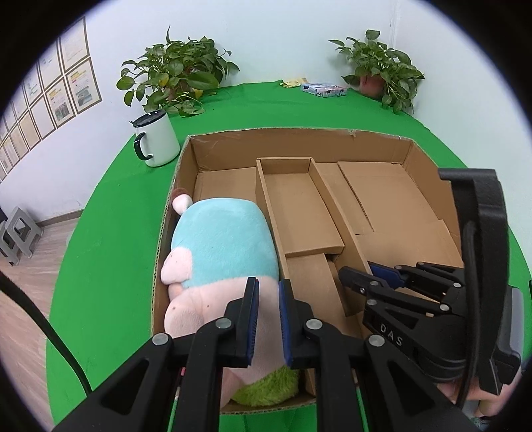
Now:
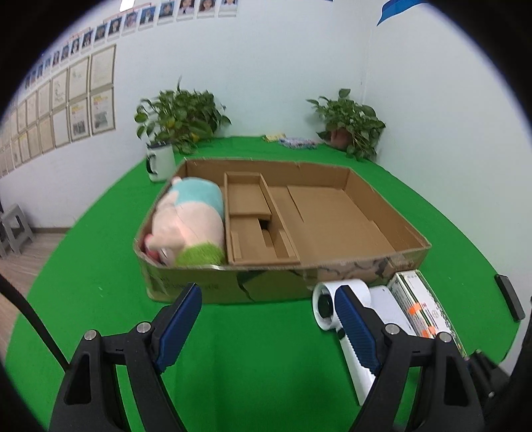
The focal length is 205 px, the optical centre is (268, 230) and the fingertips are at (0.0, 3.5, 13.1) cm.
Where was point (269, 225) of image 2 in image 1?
[337, 257]
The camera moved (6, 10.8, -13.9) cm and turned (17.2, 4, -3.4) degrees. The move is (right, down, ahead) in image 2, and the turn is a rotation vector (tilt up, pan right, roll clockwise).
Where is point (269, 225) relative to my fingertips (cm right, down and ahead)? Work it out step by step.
Same point in image 1: (337, 257)
Lens distortion: small
Without the rotation = (337, 257) rotated by (-17.2, -4, 3.4) degrees = (323, 327)
Parallax in y = 327 - 225 = 102 px
Pixels from centre = 327 - 230 = 97 px
Depth = (focal length * move down - pixels from centre * move ahead) / parallax = (205 * 10.8 - 97 * (-13.9)) / 102 = (2214 - (-1348.3)) / 102 = 3562.3 / 102 = 34.9 cm
Right of the camera = (x - centre x) * depth / focal length = (269 - 268) * 34.9 / 205 = 0.2 cm
Down from the camera = (y - centre y) * depth / focal length = (225 - 230) * 34.9 / 205 = -0.9 cm
From the fingertips = (right, down, depth) - fingertips = (0.2, -0.9, 34.9) - (0.0, 3.5, 13.1) = (0.2, -4.4, 21.8) cm
Would the fingertips close on that exact spot? no
